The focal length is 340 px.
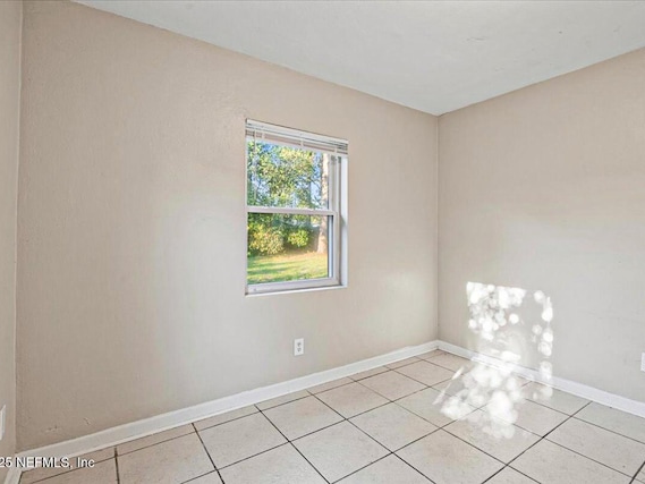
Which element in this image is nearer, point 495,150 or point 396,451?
point 396,451

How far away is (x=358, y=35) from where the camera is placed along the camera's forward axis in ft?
6.91

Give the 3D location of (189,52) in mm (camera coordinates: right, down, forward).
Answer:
(-822, -1177, 2167)

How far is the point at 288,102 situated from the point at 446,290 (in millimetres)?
2316

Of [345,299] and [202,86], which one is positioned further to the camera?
[345,299]

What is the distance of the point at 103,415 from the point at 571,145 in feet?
11.6

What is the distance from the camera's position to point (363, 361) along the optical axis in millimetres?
2989

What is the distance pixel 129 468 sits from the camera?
175cm

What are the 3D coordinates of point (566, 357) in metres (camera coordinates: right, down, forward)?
(1.84, 0.87, 2.55)

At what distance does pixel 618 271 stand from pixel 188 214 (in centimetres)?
288

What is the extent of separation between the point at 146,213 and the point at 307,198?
118 cm

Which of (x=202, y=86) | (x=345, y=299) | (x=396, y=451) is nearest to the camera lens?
(x=396, y=451)

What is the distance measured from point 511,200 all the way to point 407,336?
5.08 ft

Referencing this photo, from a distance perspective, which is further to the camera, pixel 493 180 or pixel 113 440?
pixel 493 180

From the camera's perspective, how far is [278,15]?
1932mm

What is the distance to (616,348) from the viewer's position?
230 centimetres

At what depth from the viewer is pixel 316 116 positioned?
8.79 feet

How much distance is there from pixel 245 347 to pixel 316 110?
184cm

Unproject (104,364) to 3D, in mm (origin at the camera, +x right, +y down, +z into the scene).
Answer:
(-1201, 677, 1942)

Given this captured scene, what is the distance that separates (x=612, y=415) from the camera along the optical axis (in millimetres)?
2198

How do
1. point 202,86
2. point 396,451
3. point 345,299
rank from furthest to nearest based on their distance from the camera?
point 345,299, point 202,86, point 396,451

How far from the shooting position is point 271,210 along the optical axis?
8.39ft

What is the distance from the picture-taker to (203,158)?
2228 mm
